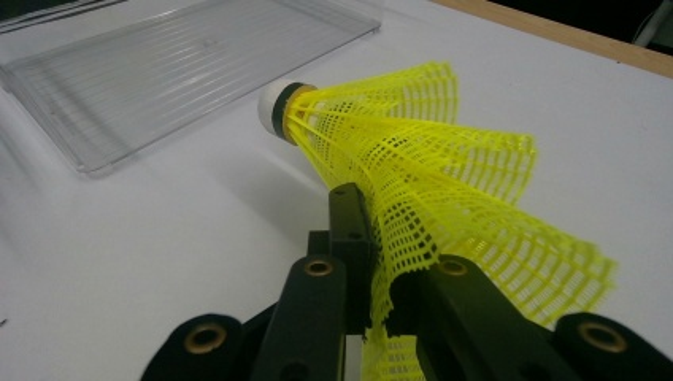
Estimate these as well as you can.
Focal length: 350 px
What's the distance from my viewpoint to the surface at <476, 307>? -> 58 mm, roughly.
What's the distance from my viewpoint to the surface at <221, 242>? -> 157 mm, roughly.
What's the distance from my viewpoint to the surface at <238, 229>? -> 161 mm, roughly.
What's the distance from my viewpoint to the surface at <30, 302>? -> 137 mm, roughly.
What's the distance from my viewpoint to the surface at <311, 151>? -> 128 mm, roughly.
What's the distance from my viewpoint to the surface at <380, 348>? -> 77 mm, roughly.
